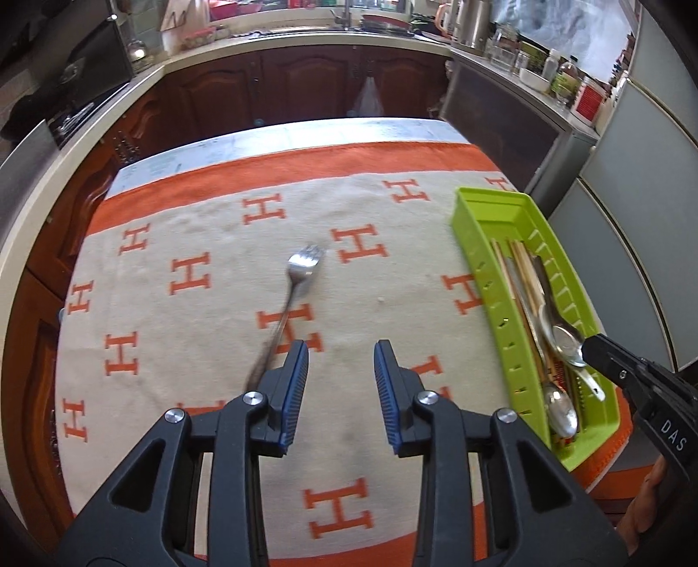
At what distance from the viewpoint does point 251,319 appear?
21.8 centimetres

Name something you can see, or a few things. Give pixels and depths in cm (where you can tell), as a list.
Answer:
- counter [305, 39]
- green tray [469, 244]: 25.1 cm
- steel fork [300, 267]: 22.9 cm
- beige cloth [209, 357]: 19.7 cm

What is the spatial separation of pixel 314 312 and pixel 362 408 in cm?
8.9

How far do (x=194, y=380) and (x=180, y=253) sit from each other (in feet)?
0.457

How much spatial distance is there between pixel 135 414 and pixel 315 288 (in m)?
0.209

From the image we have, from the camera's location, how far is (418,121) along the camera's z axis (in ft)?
1.481

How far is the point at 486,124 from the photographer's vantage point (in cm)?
72.2

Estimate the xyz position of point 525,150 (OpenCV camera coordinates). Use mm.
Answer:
(544, -367, 597)

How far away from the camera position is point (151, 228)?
0.269 metres

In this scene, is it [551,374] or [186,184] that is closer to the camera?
[551,374]

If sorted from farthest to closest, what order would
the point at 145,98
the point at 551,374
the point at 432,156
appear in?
the point at 145,98 > the point at 432,156 > the point at 551,374

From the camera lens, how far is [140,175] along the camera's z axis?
1.104 ft

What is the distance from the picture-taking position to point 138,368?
0.596 feet

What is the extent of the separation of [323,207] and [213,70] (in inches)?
32.83

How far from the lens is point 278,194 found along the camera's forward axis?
0.303 metres

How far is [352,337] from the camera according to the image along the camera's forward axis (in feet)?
0.706

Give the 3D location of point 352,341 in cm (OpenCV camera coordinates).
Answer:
(0.9, 5.5, 21.4)

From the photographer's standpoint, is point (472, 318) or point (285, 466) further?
point (472, 318)
